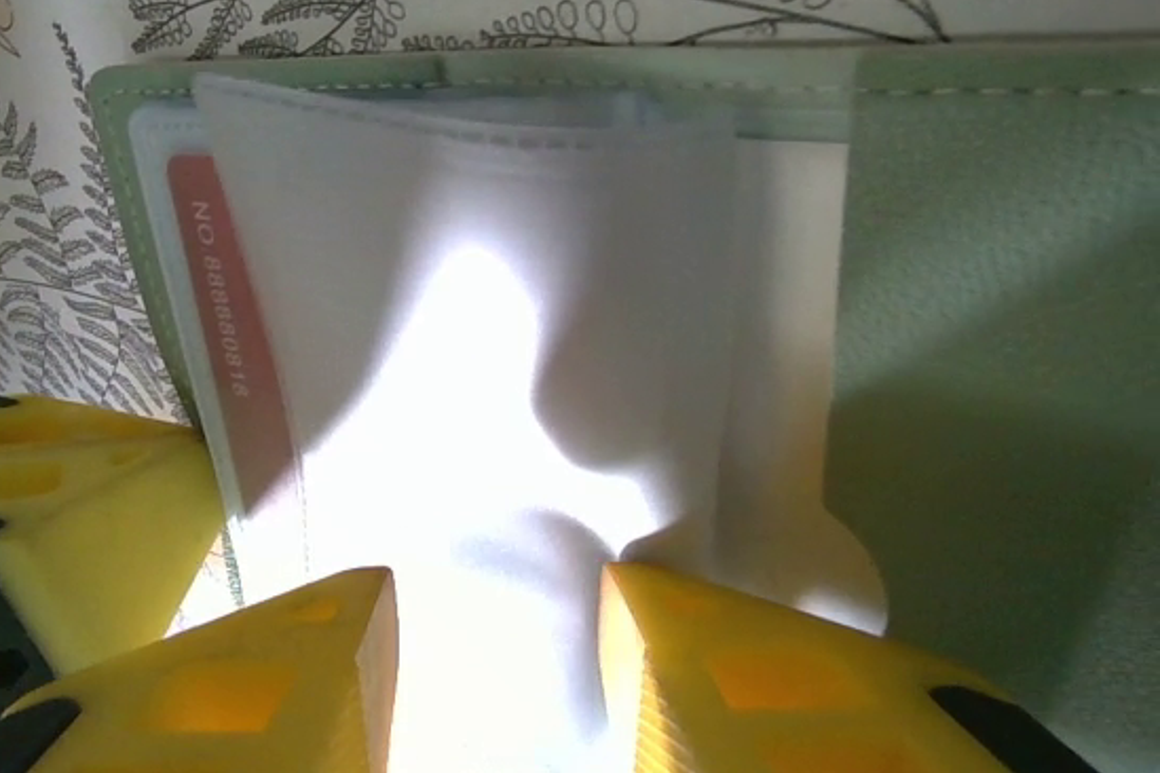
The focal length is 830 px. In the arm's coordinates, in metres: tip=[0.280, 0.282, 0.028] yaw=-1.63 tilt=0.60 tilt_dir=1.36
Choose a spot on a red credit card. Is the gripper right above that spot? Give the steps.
Red credit card: at (246, 381)
Where the gripper would land: (543, 558)
Error right in the image ≈ -0.048 m
Error up in the image ≈ 0.013 m
Image right, in the arm's axes = (cos(yaw), sin(yaw)) = (cos(-1.63), sin(-1.63)) = (-0.059, -0.998)
Image up, in the arm's axes = (-sin(yaw), cos(yaw)) = (0.998, -0.059)
Move = error right × image right + error up × image up = -0.048 × (-0.059, -0.998) + 0.013 × (0.998, -0.059) = (0.016, 0.047) m
Target = tip + move = (0.280, 0.282) + (0.016, 0.047) = (0.296, 0.329) m
Distance to move = √(0.016² + 0.047²) = 0.050 m
Lined up (within 0.02 m)? 0.050 ≥ 0.02, so no
